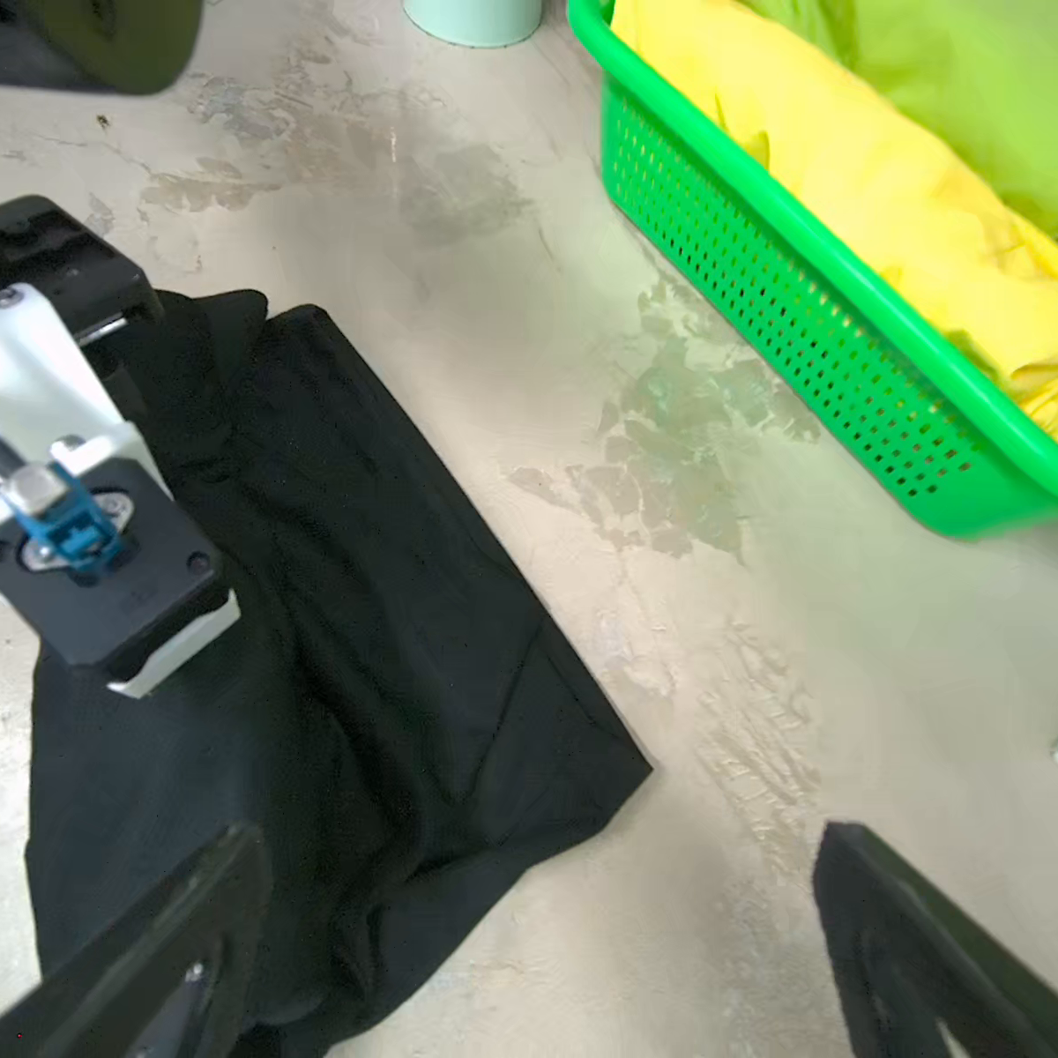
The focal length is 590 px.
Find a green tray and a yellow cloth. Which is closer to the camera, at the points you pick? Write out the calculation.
Green tray: pixel (972, 468), depth ≈ 25.4 cm
Yellow cloth: pixel (990, 280), depth ≈ 22.4 cm
Compare the depths: 22.4 < 25.4
Answer: yellow cloth
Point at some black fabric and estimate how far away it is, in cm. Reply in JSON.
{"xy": [397, 721], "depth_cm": 23.4}
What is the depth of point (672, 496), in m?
0.298
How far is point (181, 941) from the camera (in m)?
0.074
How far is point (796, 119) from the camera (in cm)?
25.9
